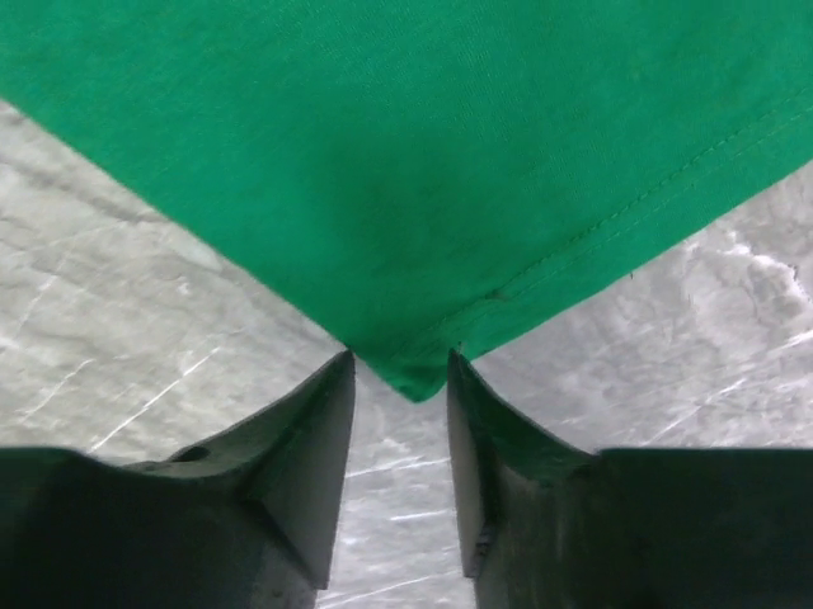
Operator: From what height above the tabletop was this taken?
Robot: 4.2 in
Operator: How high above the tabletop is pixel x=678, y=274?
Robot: 0.0 in
